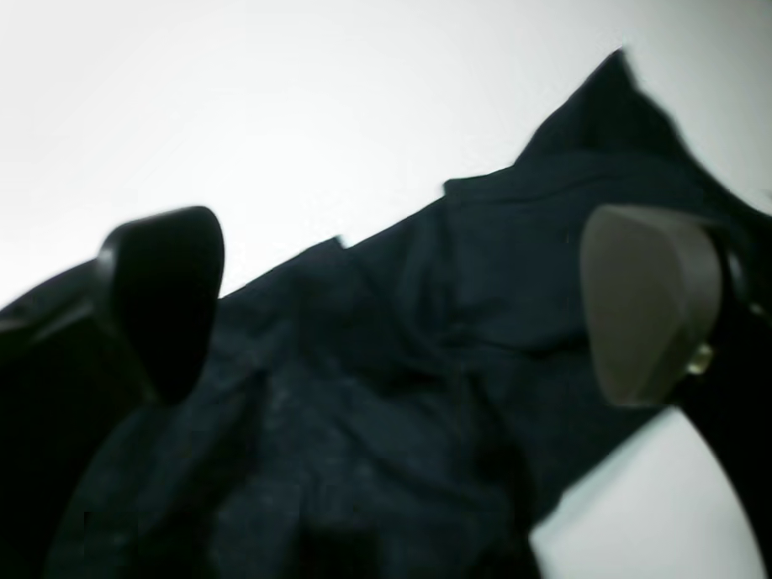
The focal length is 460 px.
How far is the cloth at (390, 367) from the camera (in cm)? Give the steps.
Physical span ≈ 19.2 cm
Endpoints: (296, 258), (531, 528)
Span in pixels = √((531 − 296)² + (528 − 258)²) = 358 px
Depth = focal length × physical span ÷ span in pixels = 460 × 19.2 ÷ 358 = 24.7 cm
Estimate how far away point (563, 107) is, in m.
0.352
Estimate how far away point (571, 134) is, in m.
0.341
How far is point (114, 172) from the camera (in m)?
0.273
